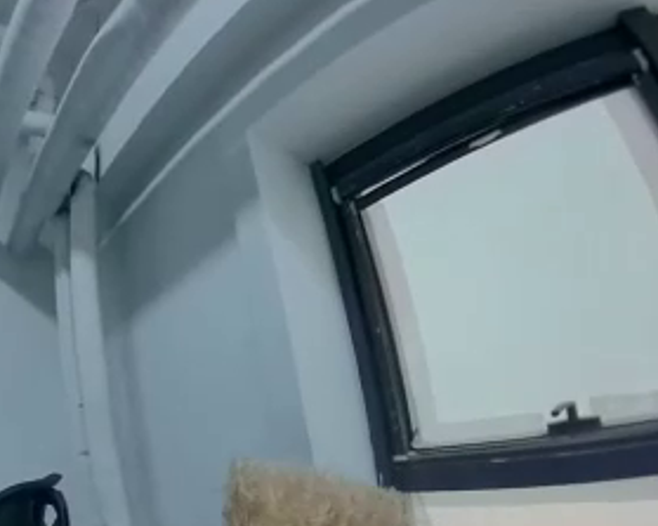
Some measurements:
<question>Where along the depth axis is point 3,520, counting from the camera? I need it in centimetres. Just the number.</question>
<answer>37.0</answer>
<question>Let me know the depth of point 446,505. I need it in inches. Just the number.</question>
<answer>29.8</answer>
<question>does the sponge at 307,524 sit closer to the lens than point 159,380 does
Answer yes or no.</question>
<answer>yes</answer>
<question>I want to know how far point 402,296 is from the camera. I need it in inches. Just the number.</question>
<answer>38.9</answer>
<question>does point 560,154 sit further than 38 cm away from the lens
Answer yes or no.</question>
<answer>yes</answer>
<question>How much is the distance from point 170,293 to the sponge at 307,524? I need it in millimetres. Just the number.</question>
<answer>1047</answer>
